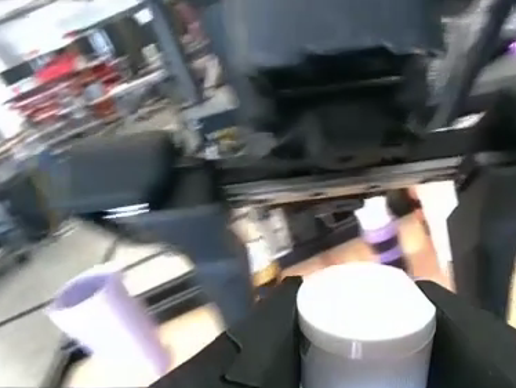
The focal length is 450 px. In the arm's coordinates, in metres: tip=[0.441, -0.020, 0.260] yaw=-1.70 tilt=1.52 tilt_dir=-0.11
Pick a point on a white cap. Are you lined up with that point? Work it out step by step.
White cap: at (323, 361)
Spot straight below the gripper: (359, 297)
Offset right in the picture ≈ -0.007 m
Offset up in the picture ≈ -0.027 m
Picture right, in the arm's axes = (cos(yaw), sin(yaw)) = (cos(-1.70), sin(-1.70)) = (-0.129, -0.992)
Picture up, in the arm's axes = (-sin(yaw), cos(yaw)) = (0.992, -0.129)
Move = offset right × picture right + offset up × picture up = -0.007 × (-0.129, -0.992) + (-0.027) × (0.992, -0.129) = (-0.026, 0.010) m
Goal = tip + move = (0.441, -0.020) + (-0.026, 0.010) = (0.415, -0.010) m
Distance to move = √((-0.026)² + 0.010²) = 0.028 m
Lined up (within 0.02 m)? 0.028 ≥ 0.02, so no
